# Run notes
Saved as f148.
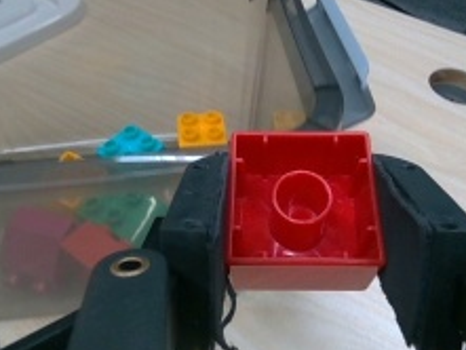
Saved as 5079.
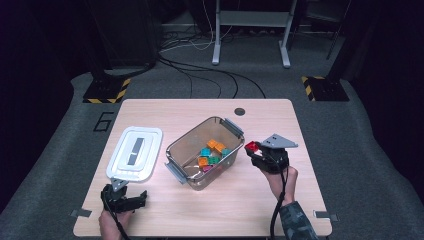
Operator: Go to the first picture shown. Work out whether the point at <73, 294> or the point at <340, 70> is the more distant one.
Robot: The point at <73, 294>.
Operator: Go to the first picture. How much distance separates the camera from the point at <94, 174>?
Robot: Approx. 14.4 centimeters.
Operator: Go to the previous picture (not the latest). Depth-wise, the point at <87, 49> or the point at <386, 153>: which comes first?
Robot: The point at <87, 49>.
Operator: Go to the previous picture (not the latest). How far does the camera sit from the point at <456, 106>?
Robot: Approx. 36.2 centimeters.
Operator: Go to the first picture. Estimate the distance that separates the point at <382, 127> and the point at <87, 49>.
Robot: Approx. 21.7 centimeters.
